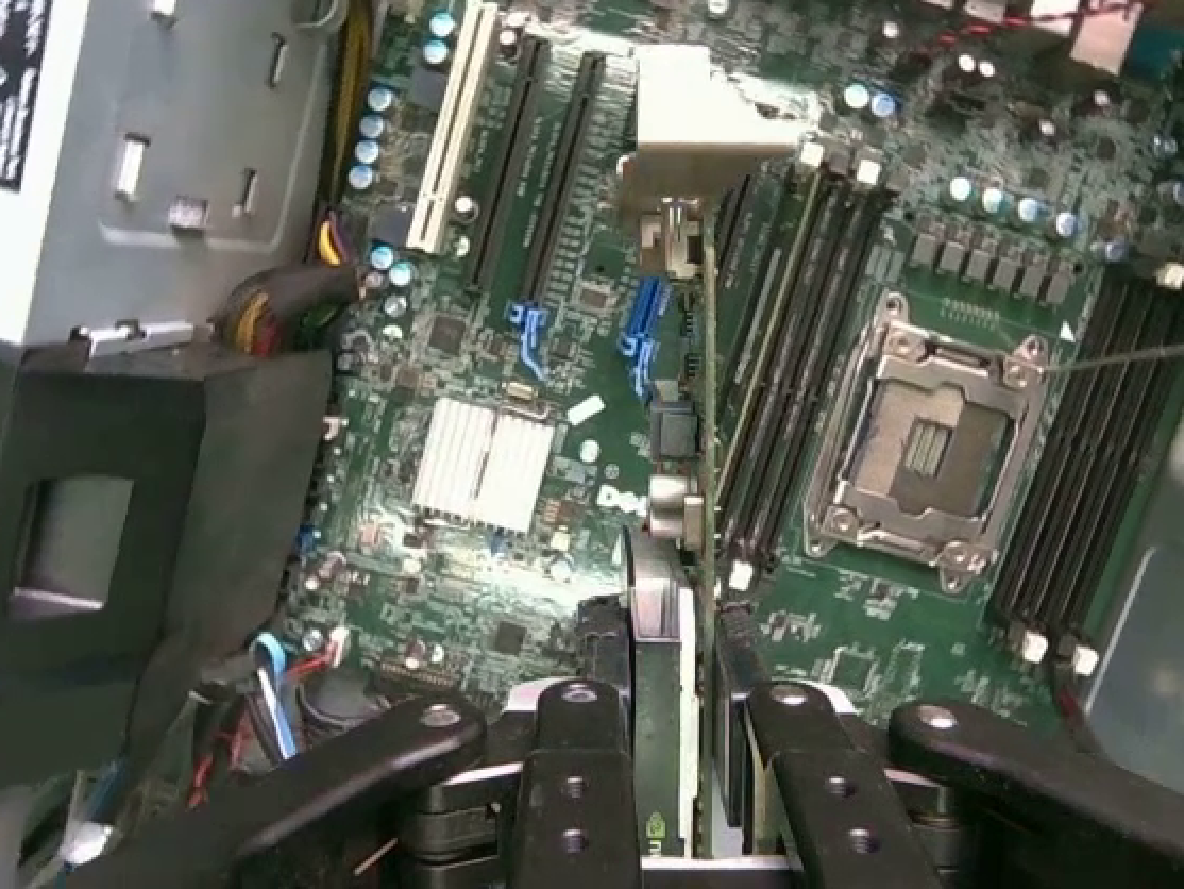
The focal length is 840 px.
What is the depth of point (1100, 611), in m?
0.322
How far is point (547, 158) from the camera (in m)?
0.297
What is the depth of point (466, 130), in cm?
28.7
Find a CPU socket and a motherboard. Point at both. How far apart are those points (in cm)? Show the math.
CPU socket: at (927, 441), depth ≈ 31.1 cm
Motherboard: at (998, 207), depth ≈ 29.9 cm
Offset in the image plane ≈ 8.7 cm
Depth offset = 31.1 - 29.9 = 1.2 cm
Total distance = √(offset in the image plane² + depth offset²) = √(8.7² + 1.2²) = 8.8 cm
